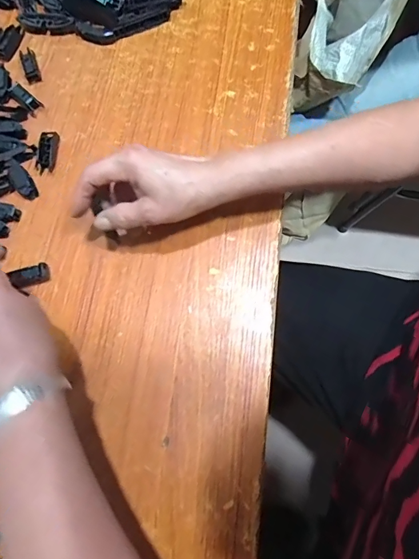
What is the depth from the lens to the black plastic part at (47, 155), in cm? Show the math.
Edge pixels: (49, 131), (42, 173)
Actual span across the line of sight ≈ 4.8 cm
Apparent span = √((49 - 42)² + (173 - 131)²) = 43 px
Focal length ≈ 400 px
Depth = focal length × actual span / apparent span = 400 × 4.8 / 43 = 44.7 cm
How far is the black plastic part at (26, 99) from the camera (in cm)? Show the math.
Edge pixels: (10, 87), (36, 110)
Actual span across the line of sight ≈ 4.2 cm
Apparent span = √((36 - 10)² + (110 - 87)²) = 35 px
Depth = focal length × actual span / apparent span = 400 × 4.2 / 35 = 48.0 cm
